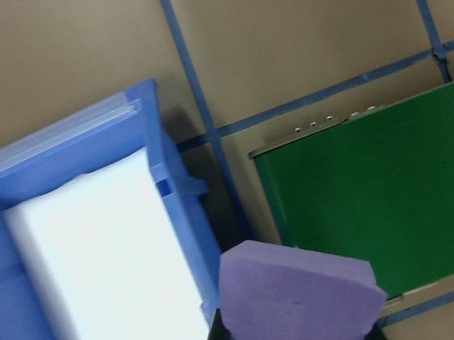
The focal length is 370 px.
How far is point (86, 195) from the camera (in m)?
0.356
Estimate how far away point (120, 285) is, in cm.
35.6
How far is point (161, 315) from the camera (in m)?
0.354
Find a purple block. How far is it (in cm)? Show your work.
Pixel: (301, 308)
Endpoints: (222, 314), (379, 314)
Size in the image = 379 - 222 = 157 px
Physical size: about 5.3 cm
Depth = focal length * physical size / size in the image = 370 * 5.3 / 157 = 12.5 cm
